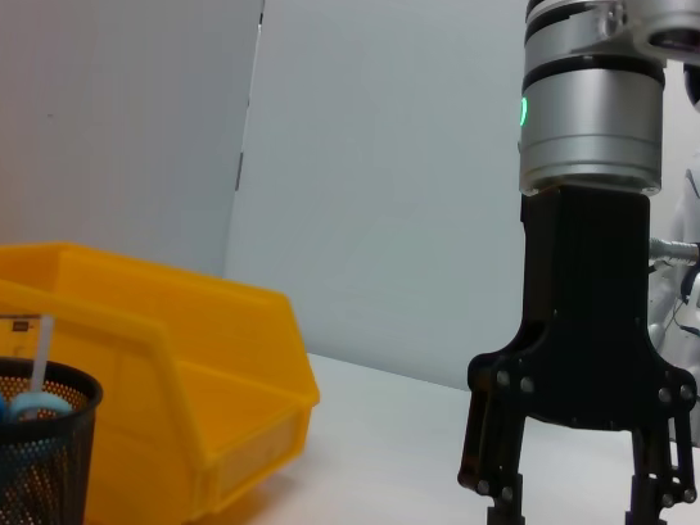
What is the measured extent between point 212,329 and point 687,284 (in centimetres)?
169.6

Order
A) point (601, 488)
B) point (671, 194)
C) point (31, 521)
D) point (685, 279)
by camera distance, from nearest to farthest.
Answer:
point (31, 521)
point (601, 488)
point (685, 279)
point (671, 194)

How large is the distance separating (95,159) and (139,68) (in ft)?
0.303

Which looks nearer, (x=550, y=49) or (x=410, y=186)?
(x=550, y=49)

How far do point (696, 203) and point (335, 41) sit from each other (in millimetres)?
1438

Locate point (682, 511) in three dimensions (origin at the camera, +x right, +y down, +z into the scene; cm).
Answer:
(24.2, 18.2, 58.0)

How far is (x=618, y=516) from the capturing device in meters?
0.549

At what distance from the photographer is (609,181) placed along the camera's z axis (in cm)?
31.6

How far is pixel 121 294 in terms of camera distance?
0.539 m

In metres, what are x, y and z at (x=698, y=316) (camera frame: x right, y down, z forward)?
(0.783, 0.122, 1.791)

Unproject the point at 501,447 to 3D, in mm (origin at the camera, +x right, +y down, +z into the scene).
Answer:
(61, 75, 317)

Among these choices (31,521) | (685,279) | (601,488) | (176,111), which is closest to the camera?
(31,521)

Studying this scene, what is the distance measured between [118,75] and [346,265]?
323 mm

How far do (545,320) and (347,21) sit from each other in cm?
59.2

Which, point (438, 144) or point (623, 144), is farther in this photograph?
point (438, 144)

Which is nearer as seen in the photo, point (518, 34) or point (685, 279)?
point (518, 34)

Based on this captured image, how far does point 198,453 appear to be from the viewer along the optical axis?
0.378 meters

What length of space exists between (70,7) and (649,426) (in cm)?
48.1

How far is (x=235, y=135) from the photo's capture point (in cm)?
86.3

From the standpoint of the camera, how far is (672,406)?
32.5 centimetres

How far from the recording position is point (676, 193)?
2.361m

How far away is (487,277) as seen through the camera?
31.73 inches

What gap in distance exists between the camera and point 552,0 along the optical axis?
0.321 metres
